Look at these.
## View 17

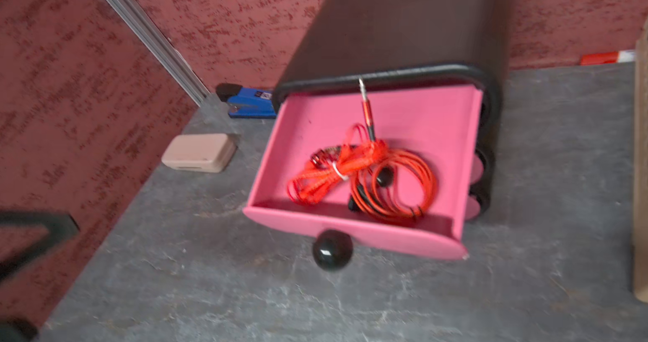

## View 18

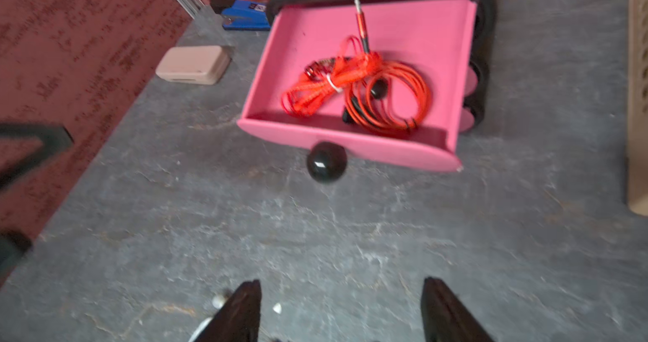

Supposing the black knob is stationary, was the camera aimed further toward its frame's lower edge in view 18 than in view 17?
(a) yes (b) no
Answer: a
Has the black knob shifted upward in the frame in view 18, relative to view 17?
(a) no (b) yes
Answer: b
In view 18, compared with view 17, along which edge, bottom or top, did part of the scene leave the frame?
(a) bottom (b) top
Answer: b
